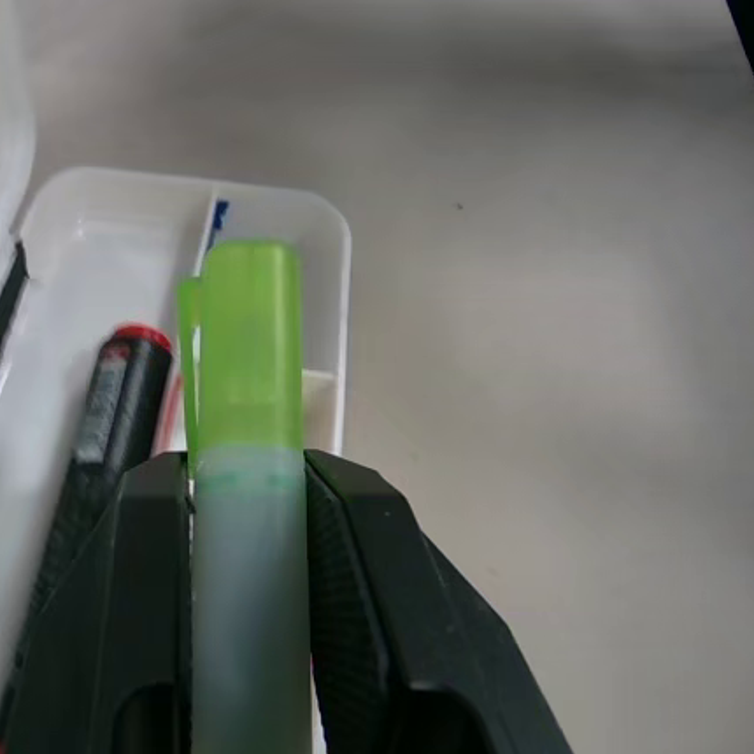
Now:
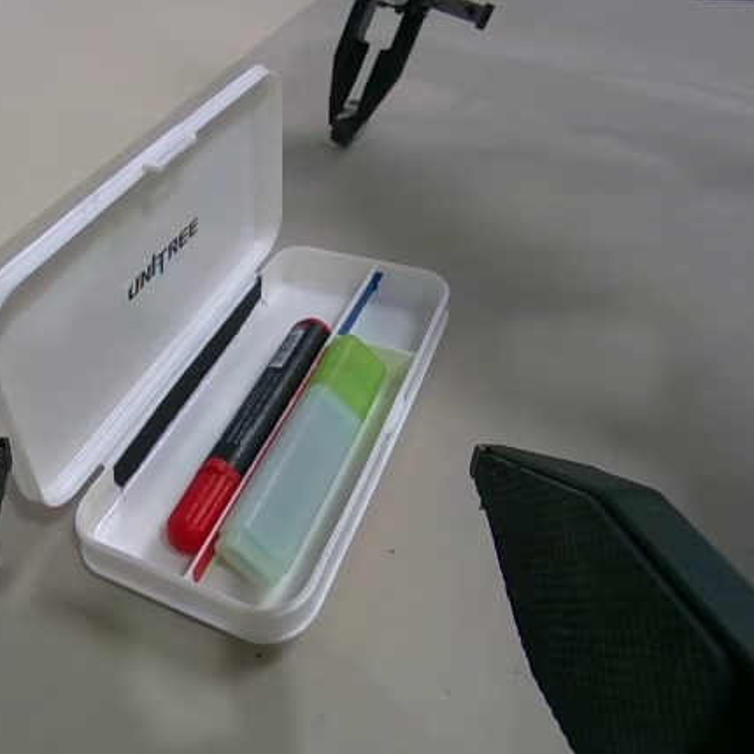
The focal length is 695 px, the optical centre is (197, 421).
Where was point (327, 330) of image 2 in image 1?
[164, 348]
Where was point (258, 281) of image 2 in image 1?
[18, 251]
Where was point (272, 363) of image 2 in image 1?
[81, 448]
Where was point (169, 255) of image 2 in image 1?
out of view
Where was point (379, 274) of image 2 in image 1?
[223, 204]
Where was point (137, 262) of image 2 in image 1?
out of view
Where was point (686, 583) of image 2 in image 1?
on the gripper
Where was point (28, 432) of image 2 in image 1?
out of view
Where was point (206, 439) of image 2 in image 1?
out of view
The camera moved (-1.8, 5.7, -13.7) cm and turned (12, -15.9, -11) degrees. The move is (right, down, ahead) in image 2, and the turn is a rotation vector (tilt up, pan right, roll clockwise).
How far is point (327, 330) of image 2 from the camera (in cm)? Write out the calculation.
Same point in image 1: (164, 348)
Lens distortion: small
With the camera's turn undone = (164, 348) rotated by (-12, 15.9, 11) degrees = (360, 508)
Disparity in y = 508 - 330 = 178 px
Pixels from centre = 508 - 421 = 87 px
Depth = (focal length * move down - pixels from centre * move ahead) / disparity = (695 * 5.7 - 87 * (-13.7)) / 178 = (3961.5 - (-1191.9)) / 178 = 5153.4 / 178 = 29.0 cm
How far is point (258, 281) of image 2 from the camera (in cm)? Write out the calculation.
Same point in image 1: (18, 251)
Lens distortion: small
With the camera's turn undone = (18, 251) rotated by (-12, 15.9, 11) degrees = (236, 391)
Disparity in y = 391 - 281 = 110 px
Pixels from centre = 391 - 421 = -30 px
Depth = (focal length * move down - pixels from centre * move ahead) / disparity = (695 * 5.7 - (-30) * (-13.7)) / 110 = (3961.5 - 411) / 110 = 3550.5 / 110 = 32.3 cm
